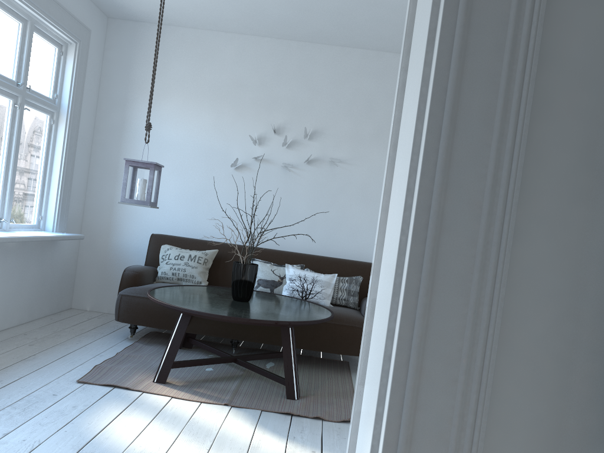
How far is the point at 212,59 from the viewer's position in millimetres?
4971

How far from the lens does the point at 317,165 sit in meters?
4.95

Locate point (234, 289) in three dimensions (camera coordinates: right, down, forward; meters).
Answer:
(-0.47, 0.37, 3.64)

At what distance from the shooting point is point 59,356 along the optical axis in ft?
11.5

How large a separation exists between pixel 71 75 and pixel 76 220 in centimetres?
132

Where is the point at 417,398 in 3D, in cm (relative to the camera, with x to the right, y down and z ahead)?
(21, 29, 93)

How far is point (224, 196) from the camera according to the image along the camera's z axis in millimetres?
4986

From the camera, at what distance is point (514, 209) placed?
2.99ft

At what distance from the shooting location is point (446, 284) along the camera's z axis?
923 millimetres

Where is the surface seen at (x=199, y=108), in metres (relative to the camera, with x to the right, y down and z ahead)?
(-0.97, -1.21, 4.98)

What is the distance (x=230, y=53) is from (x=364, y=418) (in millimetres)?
4474

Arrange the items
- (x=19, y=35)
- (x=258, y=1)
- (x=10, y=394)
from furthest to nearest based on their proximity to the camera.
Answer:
(x=258, y=1) → (x=19, y=35) → (x=10, y=394)

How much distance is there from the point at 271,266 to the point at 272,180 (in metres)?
0.92

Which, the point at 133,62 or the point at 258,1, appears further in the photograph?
the point at 133,62

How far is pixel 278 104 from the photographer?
195 inches

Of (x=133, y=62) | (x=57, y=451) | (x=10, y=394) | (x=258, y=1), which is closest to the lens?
(x=57, y=451)

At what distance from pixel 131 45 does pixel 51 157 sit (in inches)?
54.9

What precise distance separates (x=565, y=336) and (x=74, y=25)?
177 inches

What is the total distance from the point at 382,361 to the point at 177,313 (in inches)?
128

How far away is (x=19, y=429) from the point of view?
7.75ft

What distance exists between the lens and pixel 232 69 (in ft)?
16.3

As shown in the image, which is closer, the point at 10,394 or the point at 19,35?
the point at 10,394

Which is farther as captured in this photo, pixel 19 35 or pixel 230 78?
pixel 230 78
